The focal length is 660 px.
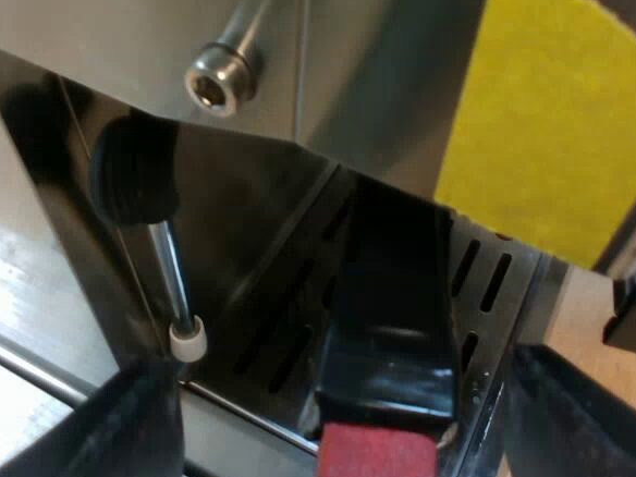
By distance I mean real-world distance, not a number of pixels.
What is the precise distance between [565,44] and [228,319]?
0.22 meters

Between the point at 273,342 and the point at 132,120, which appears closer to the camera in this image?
the point at 132,120

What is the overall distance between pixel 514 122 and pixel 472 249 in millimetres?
231

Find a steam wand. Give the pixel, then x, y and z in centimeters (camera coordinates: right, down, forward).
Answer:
(171,273), at (-4.4, 1.1, 19.8)

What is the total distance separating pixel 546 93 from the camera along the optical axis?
3.24 inches

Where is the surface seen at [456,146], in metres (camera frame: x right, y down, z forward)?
(0.020, -0.013, 0.094)

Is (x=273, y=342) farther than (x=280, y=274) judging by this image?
No

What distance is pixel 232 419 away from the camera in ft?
0.83

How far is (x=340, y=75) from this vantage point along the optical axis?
0.10 metres

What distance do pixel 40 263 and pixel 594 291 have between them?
0.949 ft

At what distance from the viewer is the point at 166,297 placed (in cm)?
21.3

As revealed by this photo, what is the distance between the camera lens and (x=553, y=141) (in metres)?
0.09

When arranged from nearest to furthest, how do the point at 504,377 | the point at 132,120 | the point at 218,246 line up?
the point at 132,120, the point at 218,246, the point at 504,377

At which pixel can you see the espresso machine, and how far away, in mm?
(127, 34), 108 mm

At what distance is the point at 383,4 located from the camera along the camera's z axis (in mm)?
85

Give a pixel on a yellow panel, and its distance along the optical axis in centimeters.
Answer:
(552, 110), 8.3 centimeters

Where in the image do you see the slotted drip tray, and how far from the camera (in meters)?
(487, 279), 0.302 meters

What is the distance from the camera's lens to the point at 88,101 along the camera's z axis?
15.8cm

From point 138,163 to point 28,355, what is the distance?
0.15 metres

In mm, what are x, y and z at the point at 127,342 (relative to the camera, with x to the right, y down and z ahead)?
(-63, 35, 220)

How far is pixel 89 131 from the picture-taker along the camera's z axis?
163 mm
